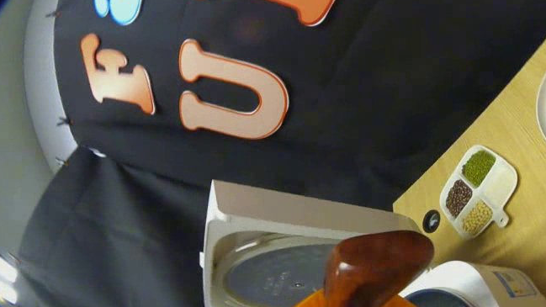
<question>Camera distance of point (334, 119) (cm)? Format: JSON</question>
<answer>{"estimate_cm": 59.3}</answer>
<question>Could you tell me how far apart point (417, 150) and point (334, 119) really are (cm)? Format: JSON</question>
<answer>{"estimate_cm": 23.2}</answer>
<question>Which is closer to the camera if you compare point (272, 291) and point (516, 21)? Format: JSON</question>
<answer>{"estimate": "point (272, 291)"}</answer>
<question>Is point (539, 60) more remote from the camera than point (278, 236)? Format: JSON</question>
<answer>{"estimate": true}</answer>
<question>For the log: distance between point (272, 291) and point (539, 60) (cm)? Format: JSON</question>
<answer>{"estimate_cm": 59.3}</answer>
